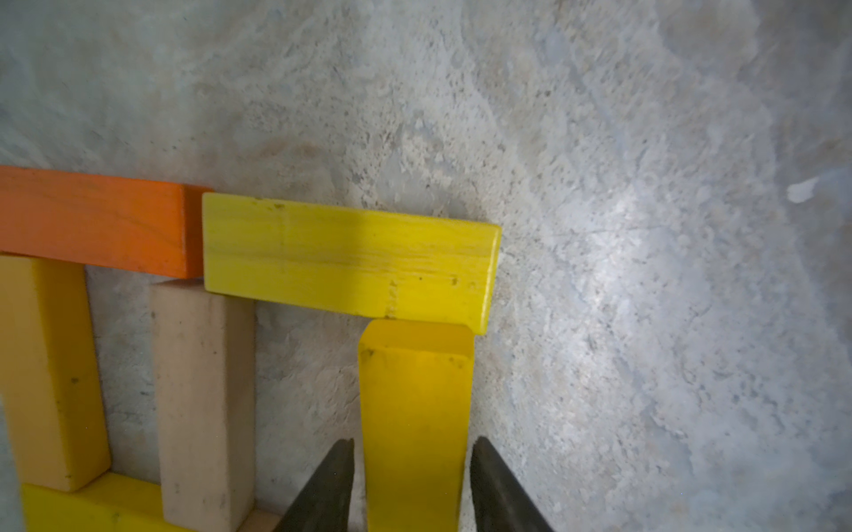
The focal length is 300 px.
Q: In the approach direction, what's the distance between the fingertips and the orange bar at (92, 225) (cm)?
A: 2.9 centimeters
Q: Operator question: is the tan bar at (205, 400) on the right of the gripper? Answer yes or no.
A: no
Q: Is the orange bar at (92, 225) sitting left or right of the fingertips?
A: left
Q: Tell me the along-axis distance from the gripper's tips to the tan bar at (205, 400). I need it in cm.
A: 0.9 centimeters
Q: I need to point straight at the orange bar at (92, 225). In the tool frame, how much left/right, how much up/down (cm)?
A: 10.2 centimeters to the left, 6.0 centimeters up
